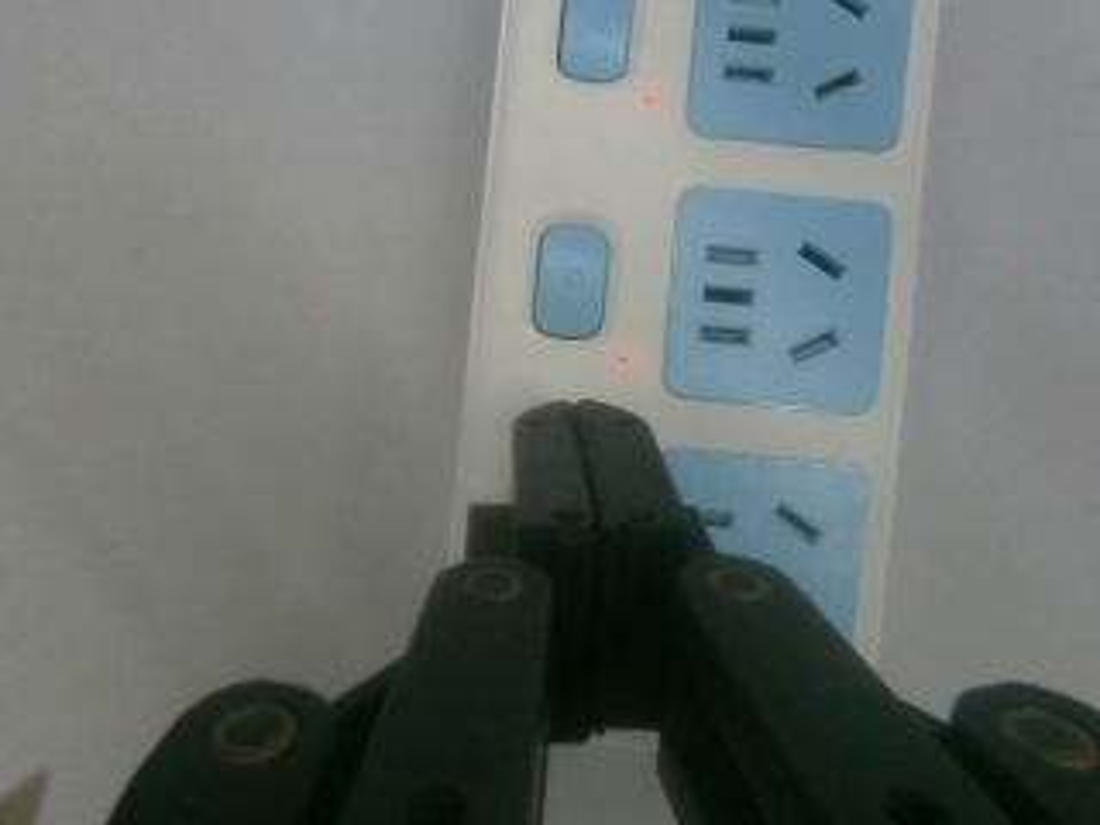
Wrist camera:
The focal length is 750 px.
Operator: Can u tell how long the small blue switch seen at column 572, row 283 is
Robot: 0.7 inches.
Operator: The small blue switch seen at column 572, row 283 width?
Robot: 0.5 inches.
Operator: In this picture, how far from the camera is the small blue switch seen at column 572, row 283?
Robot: 4.8 inches.
